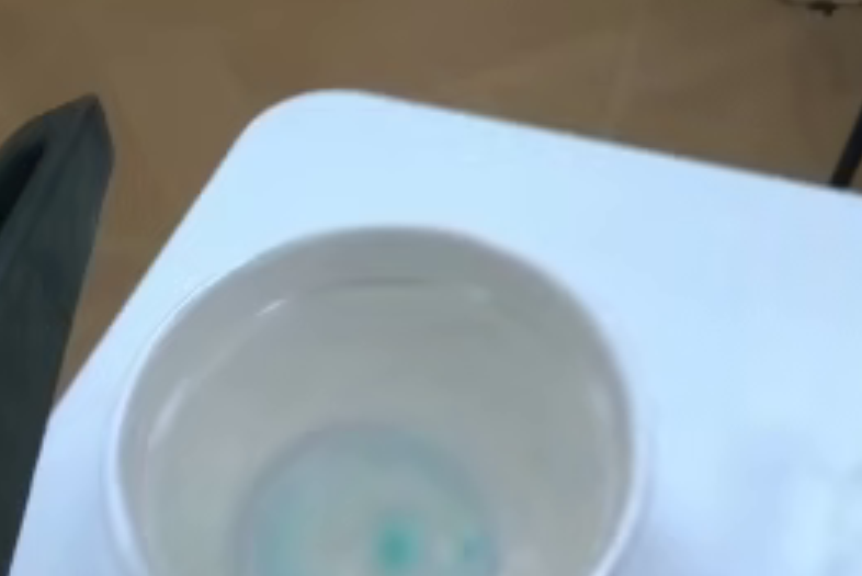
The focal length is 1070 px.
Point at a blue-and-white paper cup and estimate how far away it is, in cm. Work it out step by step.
Position in the image: (370, 501)
Edge pixels: (116, 480), (636, 480)
Size in the image = 636 - 116 = 520 px
Actual size ≈ 7.1 cm
Distance from the camera = focal length × actual size / size in the image = 1070 × 7.1 / 520 = 14.6 cm
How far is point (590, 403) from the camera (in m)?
0.16
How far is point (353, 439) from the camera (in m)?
0.16
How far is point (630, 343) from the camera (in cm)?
26.7
